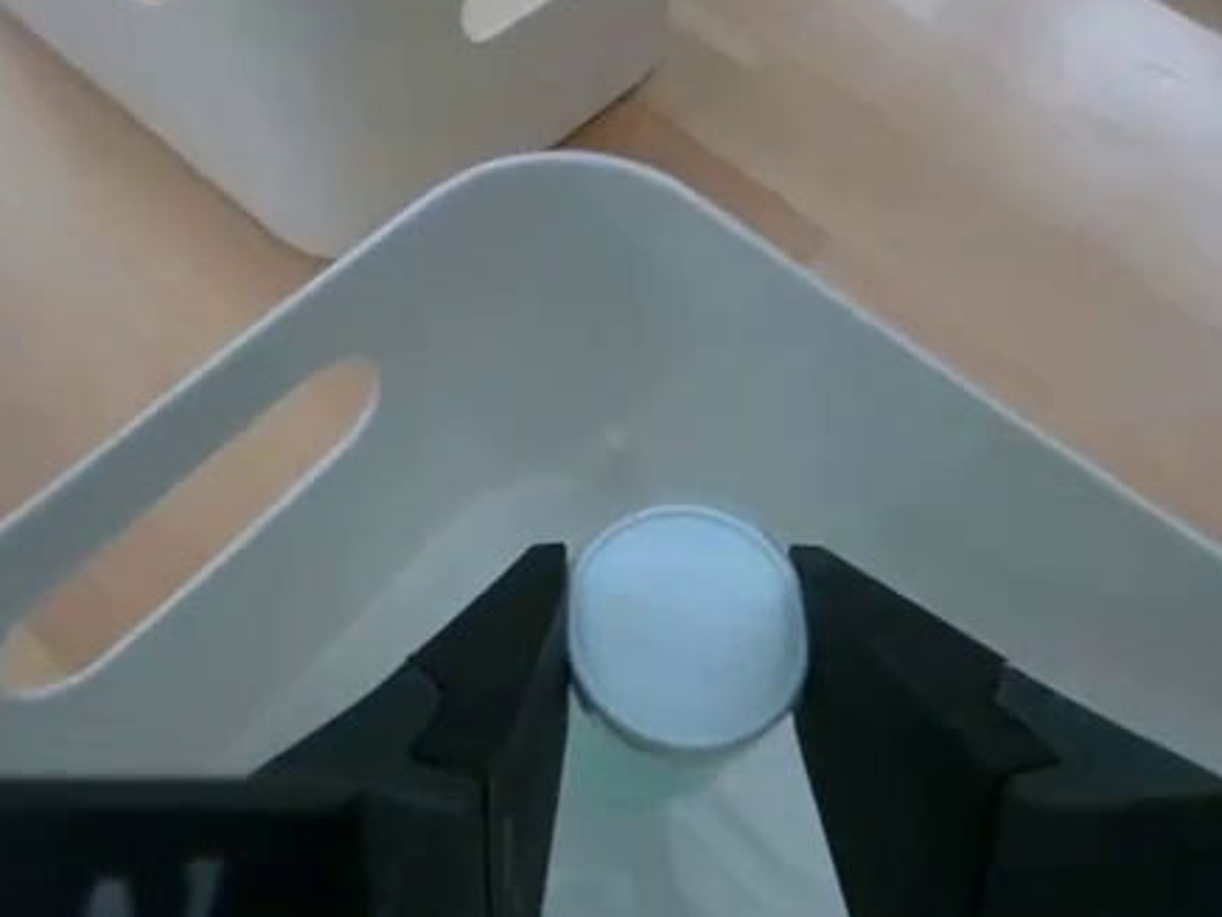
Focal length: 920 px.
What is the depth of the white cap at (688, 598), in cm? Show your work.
Physical size ≈ 2.6 cm
Edges: (688, 508), (688, 750)
Size in pixels = 750 − 508 = 242 px
Distance = focal length × physical size / size in pixels = 920 × 2.6 / 242 = 9.9 cm
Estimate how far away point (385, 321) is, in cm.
12.3
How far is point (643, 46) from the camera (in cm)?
23.3
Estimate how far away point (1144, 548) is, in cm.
11.8
